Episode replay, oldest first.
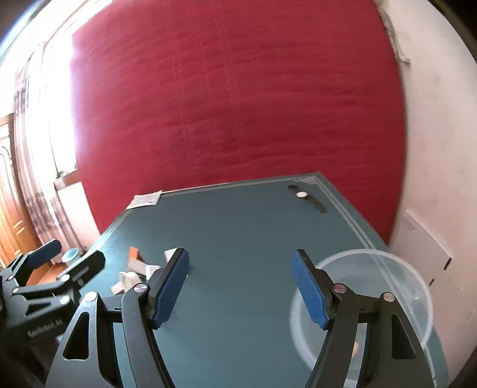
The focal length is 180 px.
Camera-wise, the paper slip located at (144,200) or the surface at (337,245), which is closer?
the surface at (337,245)

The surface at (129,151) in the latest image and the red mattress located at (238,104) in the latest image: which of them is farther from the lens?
the surface at (129,151) in the latest image

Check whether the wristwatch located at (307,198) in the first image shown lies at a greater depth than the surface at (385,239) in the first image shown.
no

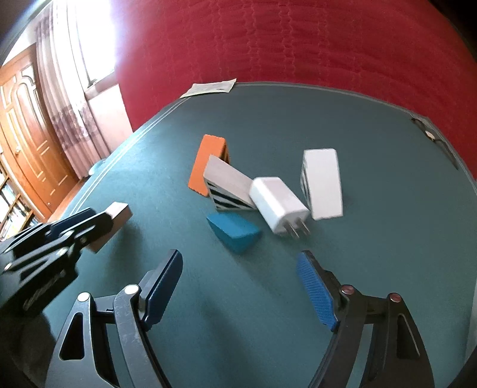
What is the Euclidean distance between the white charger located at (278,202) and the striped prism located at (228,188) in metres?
around 0.043 m

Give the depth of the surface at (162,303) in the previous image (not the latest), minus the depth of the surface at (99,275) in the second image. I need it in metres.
-0.065 m

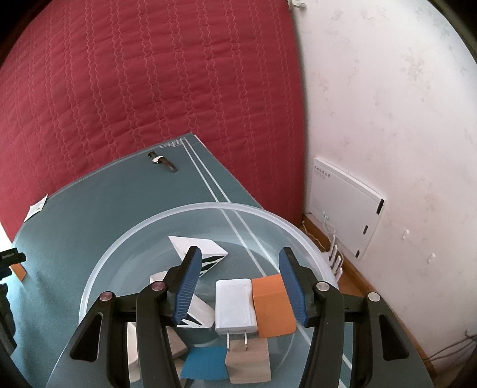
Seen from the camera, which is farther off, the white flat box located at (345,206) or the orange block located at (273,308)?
the white flat box

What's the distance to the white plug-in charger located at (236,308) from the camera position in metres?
around 0.113 m

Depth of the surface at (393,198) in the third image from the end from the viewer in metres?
around 0.680 m

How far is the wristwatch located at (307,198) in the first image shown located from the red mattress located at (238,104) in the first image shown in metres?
around 0.398 m

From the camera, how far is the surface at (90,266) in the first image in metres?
around 0.101 m

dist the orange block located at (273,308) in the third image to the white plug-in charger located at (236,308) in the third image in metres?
around 0.026 m

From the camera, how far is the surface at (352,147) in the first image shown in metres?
around 0.611 m

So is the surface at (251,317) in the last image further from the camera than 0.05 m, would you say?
yes

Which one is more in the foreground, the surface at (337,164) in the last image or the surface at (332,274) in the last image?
the surface at (332,274) in the last image

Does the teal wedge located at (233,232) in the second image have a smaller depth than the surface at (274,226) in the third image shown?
yes

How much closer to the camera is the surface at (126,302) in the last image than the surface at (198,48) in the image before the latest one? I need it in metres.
0.352 m

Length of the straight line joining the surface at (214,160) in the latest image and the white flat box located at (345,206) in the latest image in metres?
around 0.596 m

